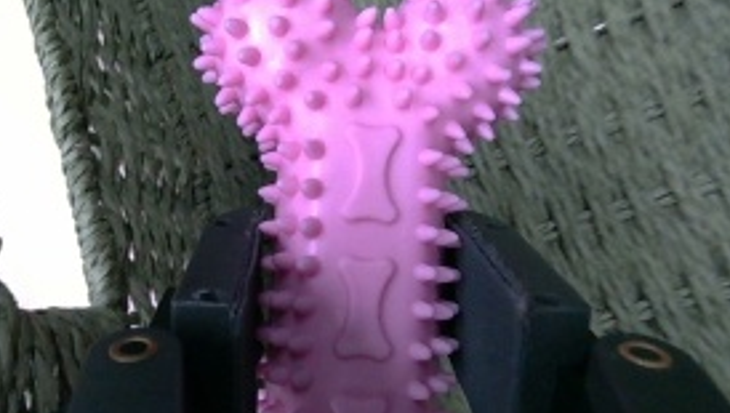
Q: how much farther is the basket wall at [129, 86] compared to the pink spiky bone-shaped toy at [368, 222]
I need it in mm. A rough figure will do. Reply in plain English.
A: Looks like 78 millimetres.
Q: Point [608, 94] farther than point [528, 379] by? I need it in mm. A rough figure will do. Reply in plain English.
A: 100 millimetres, approximately.
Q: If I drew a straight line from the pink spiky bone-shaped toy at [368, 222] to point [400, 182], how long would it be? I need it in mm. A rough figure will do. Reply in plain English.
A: About 6 millimetres, straight-line.
